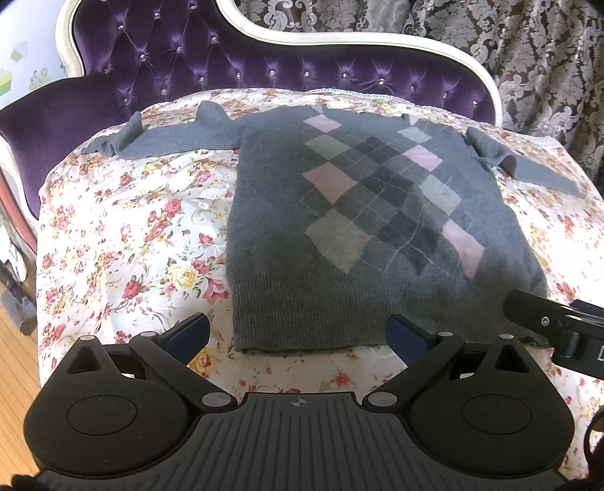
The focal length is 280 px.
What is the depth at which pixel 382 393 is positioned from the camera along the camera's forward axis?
0.063m

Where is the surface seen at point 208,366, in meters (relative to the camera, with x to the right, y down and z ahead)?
(-0.061, 0.076, 0.171)

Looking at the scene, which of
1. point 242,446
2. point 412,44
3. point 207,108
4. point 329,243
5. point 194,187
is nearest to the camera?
point 242,446

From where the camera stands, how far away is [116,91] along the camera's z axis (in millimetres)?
514

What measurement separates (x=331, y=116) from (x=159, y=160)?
0.307 meters

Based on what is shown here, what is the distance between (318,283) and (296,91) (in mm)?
544

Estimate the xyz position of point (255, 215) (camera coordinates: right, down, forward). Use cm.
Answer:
(-4.1, -3.5, 26.4)

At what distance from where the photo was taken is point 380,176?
327 mm

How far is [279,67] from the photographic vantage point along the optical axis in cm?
61.2

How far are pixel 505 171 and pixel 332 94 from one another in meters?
0.427

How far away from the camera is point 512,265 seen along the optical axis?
231mm

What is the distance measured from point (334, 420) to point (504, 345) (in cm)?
6.7

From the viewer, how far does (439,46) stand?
52.5cm

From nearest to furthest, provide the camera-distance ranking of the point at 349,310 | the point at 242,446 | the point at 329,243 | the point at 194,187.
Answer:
1. the point at 242,446
2. the point at 349,310
3. the point at 329,243
4. the point at 194,187

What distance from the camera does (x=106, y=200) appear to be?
314 millimetres

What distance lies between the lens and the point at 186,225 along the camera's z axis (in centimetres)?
25.9

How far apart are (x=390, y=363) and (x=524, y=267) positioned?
0.652ft

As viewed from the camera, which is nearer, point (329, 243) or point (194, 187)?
point (329, 243)

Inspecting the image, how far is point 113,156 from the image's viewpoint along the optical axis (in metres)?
0.378

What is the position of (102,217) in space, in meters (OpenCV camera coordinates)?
(-0.266, -0.046, 0.311)

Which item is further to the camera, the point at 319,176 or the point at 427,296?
the point at 319,176

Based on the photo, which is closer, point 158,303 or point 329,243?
point 158,303

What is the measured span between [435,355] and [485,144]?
473mm
